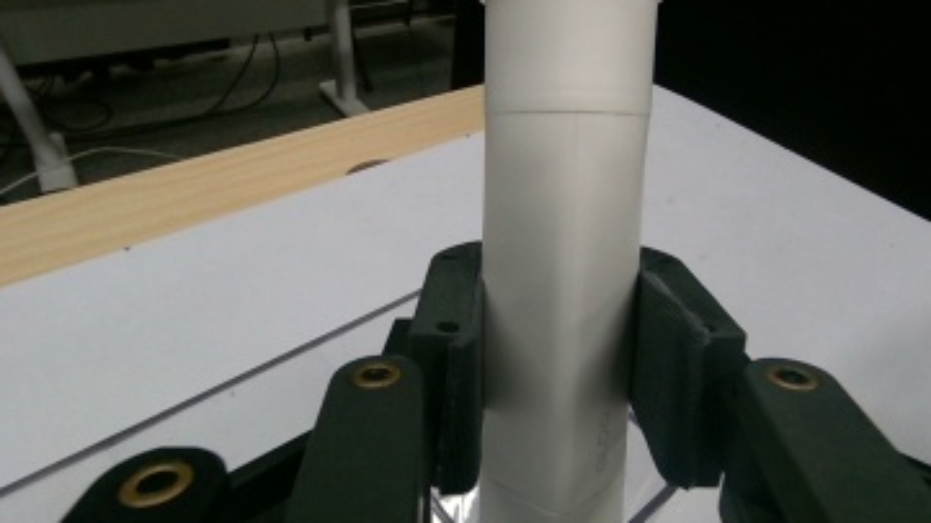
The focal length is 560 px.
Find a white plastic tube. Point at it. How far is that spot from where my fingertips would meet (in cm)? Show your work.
Where the fingertips would meet: at (561, 326), depth ≈ 11.4 cm
White plastic tube: at (571, 27), depth ≈ 8.4 cm
Forward = object depth − fingertip depth = 8.4 − 11.4 = -3.0 cm
Right of the fingertips ≈ -0.1 cm
Down from the fingertips ≈ -4.7 cm
Total distance = √(forward² + right² + down²) = √((-3.0)² + (-0.1)² + (-4.7)²) = 5.6 cm
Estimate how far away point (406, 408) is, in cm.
6.6
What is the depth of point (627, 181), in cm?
9.2
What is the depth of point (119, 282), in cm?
24.5
